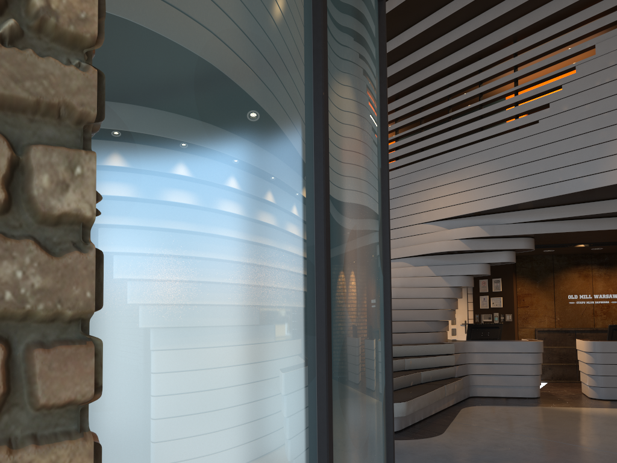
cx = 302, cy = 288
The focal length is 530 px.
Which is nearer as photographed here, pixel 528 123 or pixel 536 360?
pixel 528 123

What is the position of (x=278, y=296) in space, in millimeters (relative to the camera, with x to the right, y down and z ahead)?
(-48, 15, 1042)

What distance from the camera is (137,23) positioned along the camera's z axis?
844 millimetres

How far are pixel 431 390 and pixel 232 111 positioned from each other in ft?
21.1

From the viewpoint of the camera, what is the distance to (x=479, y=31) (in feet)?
25.1

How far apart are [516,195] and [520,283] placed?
12.3 feet

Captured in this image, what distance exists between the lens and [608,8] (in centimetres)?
647

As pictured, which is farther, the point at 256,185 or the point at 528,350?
the point at 528,350

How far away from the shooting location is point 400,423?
620 centimetres

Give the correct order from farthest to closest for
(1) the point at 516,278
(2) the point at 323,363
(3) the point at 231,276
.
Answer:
(1) the point at 516,278
(2) the point at 323,363
(3) the point at 231,276

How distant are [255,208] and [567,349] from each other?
10.9 metres

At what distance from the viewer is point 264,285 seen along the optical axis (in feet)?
3.32

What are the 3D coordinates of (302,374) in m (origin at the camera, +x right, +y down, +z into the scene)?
(0.00, 0.18, 1.10)

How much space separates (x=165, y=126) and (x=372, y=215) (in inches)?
30.2

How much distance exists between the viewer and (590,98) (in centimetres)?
661

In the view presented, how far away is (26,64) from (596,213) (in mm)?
8066

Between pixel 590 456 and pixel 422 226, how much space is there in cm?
472

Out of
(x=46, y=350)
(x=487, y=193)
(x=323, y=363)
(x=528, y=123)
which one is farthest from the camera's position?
(x=487, y=193)

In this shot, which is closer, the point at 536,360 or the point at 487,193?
the point at 487,193

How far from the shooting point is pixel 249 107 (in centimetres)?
100

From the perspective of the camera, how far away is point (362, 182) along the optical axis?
1.42m

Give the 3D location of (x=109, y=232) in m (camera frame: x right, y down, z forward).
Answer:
(-0.29, -0.09, 0.80)

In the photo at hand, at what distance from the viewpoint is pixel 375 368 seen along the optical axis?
1.49 meters
